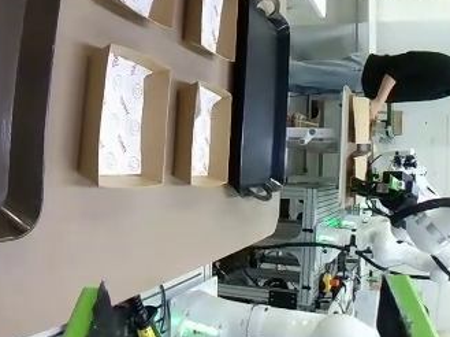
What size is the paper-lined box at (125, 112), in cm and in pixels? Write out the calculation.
Real size: about 15.5 cm
Endpoints: (120, 186), (130, 50)
Size in pixels = sqrt((130 - 120)^2 + (186 - 50)^2) = 136 px
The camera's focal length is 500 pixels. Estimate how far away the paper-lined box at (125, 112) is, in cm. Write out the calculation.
Distance from the camera = focal length * real size / size in pixels = 500 * 15.5 / 136 = 57.0 cm
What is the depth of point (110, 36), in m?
0.521
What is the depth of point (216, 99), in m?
0.802
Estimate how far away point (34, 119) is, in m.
0.388
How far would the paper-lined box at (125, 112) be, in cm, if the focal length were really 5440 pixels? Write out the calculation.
Distance from the camera = focal length * real size / size in pixels = 5440 * 15.5 / 136 = 620.0 cm
